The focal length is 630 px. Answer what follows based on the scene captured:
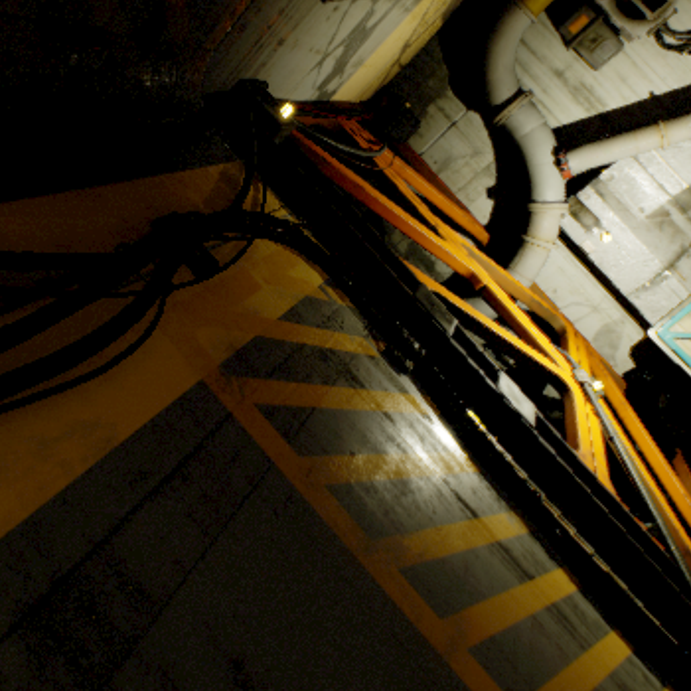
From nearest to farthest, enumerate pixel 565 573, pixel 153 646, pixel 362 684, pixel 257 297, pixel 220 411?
pixel 153 646
pixel 362 684
pixel 220 411
pixel 257 297
pixel 565 573

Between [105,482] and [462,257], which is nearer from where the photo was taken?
[105,482]

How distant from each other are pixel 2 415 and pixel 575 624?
3.46 m

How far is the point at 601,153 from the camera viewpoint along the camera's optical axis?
8787 mm

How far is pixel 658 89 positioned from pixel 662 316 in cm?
309

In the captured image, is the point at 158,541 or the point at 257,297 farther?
the point at 257,297

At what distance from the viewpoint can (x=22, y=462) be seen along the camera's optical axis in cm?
187

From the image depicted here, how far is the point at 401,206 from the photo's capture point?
7.78 meters

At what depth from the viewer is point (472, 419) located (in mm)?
4499

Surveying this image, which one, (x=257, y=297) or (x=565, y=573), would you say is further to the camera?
(x=565, y=573)

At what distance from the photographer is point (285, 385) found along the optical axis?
3208 mm

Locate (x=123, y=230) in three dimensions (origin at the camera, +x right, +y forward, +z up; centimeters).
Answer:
(-110, 296, 57)

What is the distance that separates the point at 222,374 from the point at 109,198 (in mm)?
1079

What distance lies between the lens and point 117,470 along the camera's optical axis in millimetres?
2126

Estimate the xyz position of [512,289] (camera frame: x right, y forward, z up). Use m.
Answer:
(2.27, 9.14, 0.82)

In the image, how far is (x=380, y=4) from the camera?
20.6ft

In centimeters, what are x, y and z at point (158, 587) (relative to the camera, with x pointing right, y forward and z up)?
(-60, 200, -76)

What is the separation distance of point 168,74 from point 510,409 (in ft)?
12.3

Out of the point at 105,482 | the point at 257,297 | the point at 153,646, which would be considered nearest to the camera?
the point at 153,646

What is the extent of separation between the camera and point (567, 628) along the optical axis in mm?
3889

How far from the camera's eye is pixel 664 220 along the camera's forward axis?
9.33 meters

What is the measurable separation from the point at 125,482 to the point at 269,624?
70 centimetres

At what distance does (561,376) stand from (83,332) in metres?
6.30
